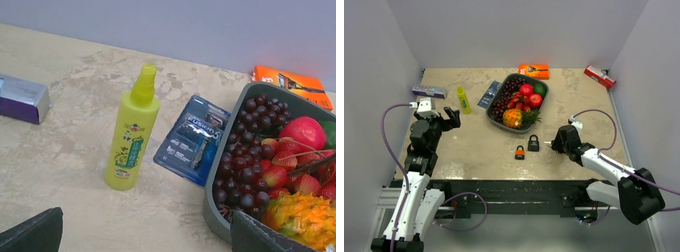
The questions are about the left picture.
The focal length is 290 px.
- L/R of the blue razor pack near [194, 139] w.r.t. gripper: right
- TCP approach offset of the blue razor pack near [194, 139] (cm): 29.7
